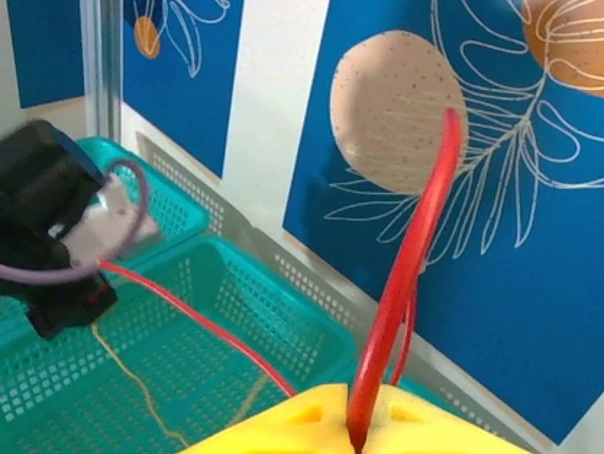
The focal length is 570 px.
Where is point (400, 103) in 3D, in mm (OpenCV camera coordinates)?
(98, -123, 558)

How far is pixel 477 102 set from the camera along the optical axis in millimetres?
499

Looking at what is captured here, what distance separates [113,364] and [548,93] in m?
0.56

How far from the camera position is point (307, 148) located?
676 millimetres

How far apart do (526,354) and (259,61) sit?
44.2cm

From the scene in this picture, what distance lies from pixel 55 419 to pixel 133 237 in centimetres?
26.7

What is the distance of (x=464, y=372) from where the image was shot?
2.058ft

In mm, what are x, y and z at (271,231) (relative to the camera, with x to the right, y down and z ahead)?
(-40, 6, 783)

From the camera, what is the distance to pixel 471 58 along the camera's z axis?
19.18 inches

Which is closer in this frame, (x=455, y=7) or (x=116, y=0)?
(x=455, y=7)

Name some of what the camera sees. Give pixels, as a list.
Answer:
- red cable [407,258]

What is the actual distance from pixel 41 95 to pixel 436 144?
0.63 m

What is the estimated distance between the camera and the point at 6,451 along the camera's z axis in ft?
1.96

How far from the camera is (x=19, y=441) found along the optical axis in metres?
0.62

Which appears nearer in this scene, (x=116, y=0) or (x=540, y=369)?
(x=540, y=369)

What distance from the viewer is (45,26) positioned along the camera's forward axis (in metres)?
0.82

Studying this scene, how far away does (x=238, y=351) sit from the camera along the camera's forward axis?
749 mm

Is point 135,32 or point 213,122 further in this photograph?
point 135,32
